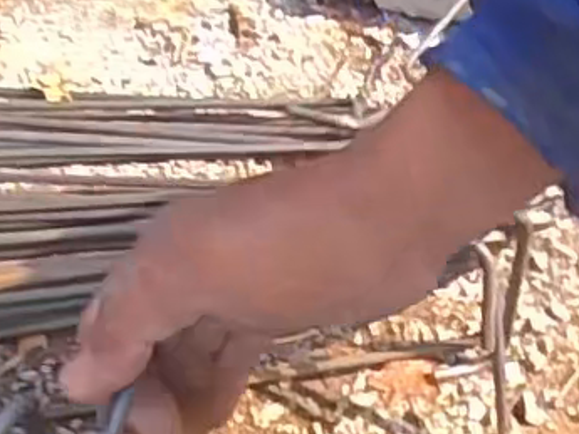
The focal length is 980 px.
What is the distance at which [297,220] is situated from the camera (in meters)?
0.284

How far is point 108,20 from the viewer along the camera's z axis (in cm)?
79.5

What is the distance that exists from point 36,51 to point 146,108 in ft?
0.467

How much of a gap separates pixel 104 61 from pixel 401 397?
37.4 cm

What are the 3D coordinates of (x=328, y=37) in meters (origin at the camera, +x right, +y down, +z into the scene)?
(0.031, -0.143, 0.775)

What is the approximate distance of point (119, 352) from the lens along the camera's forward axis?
28.8 centimetres

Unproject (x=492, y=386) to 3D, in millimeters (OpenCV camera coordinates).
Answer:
(110, 91, 542)

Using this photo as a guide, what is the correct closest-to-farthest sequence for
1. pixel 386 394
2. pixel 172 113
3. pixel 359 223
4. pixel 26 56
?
pixel 359 223 → pixel 386 394 → pixel 172 113 → pixel 26 56

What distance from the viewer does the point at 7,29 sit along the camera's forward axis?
78.8 cm

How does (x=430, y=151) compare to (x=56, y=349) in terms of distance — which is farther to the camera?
(x=56, y=349)

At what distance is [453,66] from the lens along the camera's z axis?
0.296 m

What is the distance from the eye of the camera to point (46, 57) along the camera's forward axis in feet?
2.495

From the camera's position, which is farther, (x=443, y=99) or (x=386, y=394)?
(x=386, y=394)

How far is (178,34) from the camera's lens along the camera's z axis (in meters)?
0.776

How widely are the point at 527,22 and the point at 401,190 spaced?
6.3 cm

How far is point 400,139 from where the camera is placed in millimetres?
291

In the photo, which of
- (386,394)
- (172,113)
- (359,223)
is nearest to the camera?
(359,223)

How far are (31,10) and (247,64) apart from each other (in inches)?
7.85

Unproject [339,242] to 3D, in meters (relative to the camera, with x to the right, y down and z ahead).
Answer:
(0.015, 0.007, 0.287)

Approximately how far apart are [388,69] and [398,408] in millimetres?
301

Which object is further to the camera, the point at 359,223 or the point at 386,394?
the point at 386,394

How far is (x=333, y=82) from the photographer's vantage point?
74.4 centimetres

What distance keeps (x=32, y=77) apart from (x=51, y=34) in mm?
64
